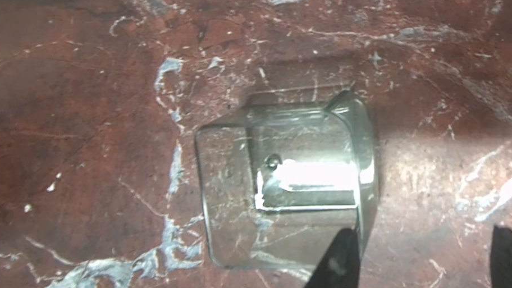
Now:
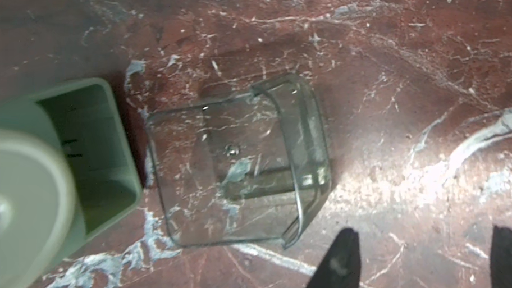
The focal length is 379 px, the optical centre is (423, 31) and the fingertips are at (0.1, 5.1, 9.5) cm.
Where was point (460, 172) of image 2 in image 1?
[509, 205]
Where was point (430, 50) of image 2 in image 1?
[493, 83]
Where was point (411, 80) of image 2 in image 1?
[470, 110]
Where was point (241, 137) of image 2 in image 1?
[283, 150]
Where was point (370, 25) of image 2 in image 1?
[435, 50]
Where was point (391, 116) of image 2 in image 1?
[446, 144]
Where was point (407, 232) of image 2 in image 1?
[448, 259]
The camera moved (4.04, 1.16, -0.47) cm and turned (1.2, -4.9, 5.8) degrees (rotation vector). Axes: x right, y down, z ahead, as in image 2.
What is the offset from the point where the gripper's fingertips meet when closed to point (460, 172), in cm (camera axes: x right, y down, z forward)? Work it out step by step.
Same point in image 1: (509, 205)
Lens distortion: small
With the camera's turn undone = (509, 205) rotated by (-1.2, 4.9, -5.8) degrees = (563, 208)
Disparity in x = 563 − 460 = 103 px
Pixels from centre = 563 − 423 = 140 px
Depth = (focal length × move right − pixels from centre × move ahead) ÷ disparity = (379 × 4.04 − 140 × (-0.47)) ÷ 103 = (1531.16 − (-65.8)) ÷ 103 = 1596.96 ÷ 103 = 15.5 cm
Right of the camera ≈ 1.5 cm
Down from the camera ≈ 5.3 cm
From the fingertips = (right, down, depth) − fingertips = (1.5, 5.3, 15.5) − (0.1, 5.1, 9.5) = (1.4, 0.2, 6.0) cm
Would the fingertips close on that exact spot? no
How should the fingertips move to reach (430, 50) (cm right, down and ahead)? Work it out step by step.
Same point in image 1: (493, 83)
Lens distortion: small
With the camera's turn undone = (493, 83) rotated by (-1.2, 4.9, -5.8) degrees = (533, 83)
Disparity in x = 533 − 430 = 103 px
Pixels from centre = 533 − 423 = 110 px
Depth = (focal length × move right − pixels from centre × move ahead) ÷ disparity = (379 × 4.04 − 110 × (-0.47)) ÷ 103 = (1531.16 − (-51.7)) ÷ 103 = 1582.86 ÷ 103 = 15.4 cm
Right of the camera = (x − centre x) × depth ÷ focal length = (430 − 423) × 15.4 ÷ 379 = 0.3 cm
Down from the camera = (y − centre y) × depth ÷ focal length = (50 − 31) × 15.4 ÷ 379 = 0.8 cm
From the fingertips = (right, down, depth) − fingertips = (0.3, 0.8, 15.4) − (0.1, 5.1, 9.5) = (0.2, -4.3, 5.9) cm
Would the fingertips close on that exact spot? no
